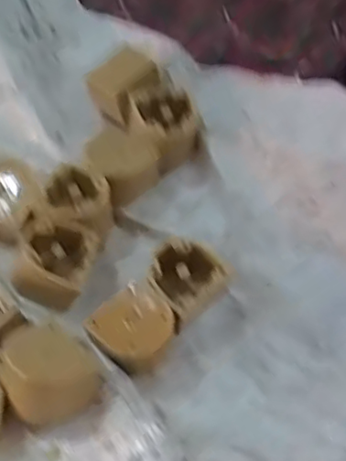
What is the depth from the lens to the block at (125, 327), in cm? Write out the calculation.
Opposite edges: (103, 302), (160, 359)
Physical span across the line of sight ≈ 5.0 cm
Span in the image = √((160 − 103)² + (359 − 302)²) = 81 px
Focal length ≈ 620 px
Depth = focal length × physical span ÷ span in the image = 620 × 5.0 ÷ 81 = 38.3 cm
